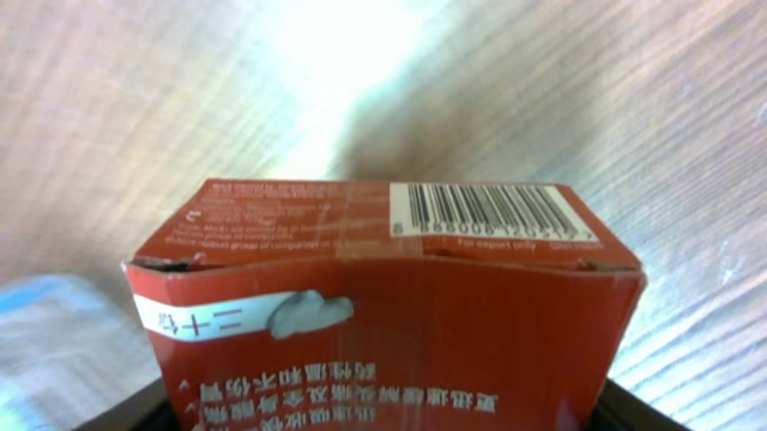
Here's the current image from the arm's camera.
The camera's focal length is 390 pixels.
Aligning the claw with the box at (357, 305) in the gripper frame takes 3 mm left and 36 mm up.
